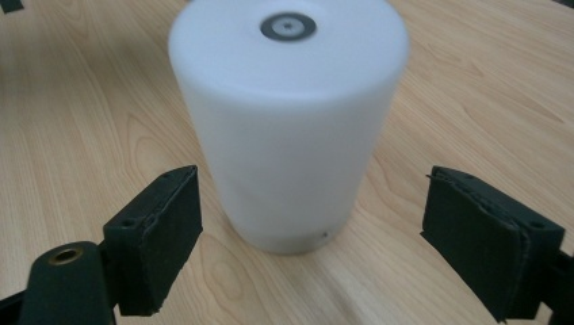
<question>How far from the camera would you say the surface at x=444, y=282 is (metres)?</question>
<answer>0.164 m</answer>
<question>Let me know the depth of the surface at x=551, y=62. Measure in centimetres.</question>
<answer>27.6 cm</answer>
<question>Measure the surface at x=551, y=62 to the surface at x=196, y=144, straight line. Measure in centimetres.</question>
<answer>33.2 cm</answer>
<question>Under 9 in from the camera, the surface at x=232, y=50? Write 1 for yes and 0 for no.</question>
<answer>1</answer>
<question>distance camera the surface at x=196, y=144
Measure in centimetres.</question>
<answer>22.4 cm</answer>
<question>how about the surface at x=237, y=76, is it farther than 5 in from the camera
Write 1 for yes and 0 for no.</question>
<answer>0</answer>
